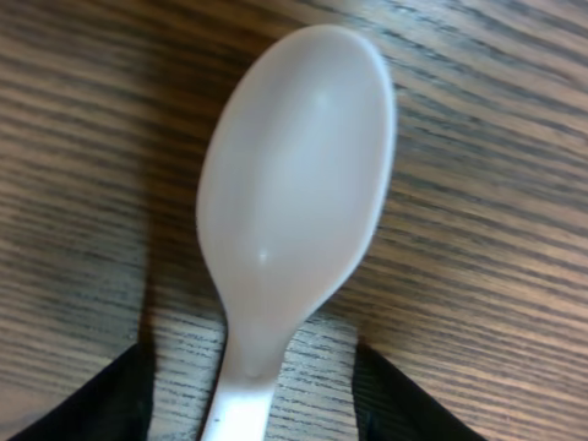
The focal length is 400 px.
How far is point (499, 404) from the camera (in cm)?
9.9
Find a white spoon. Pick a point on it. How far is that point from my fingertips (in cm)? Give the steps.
Where the fingertips would meet: at (252, 362), depth ~ 9.5 cm
White spoon: at (297, 167), depth ~ 6.6 cm
Forward = object depth - fingertip depth = 6.6 - 9.5 = -2.9 cm
Right of the fingertips ~ 0.8 cm
Down from the fingertips ~ -4.3 cm
Straight-line distance = sqrt(forward**2 + right**2 + down**2) = sqrt((-2.9)**2 + 0.8**2 + (-4.3)**2) = 5.2 cm
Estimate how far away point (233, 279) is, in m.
0.073
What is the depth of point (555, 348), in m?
0.092
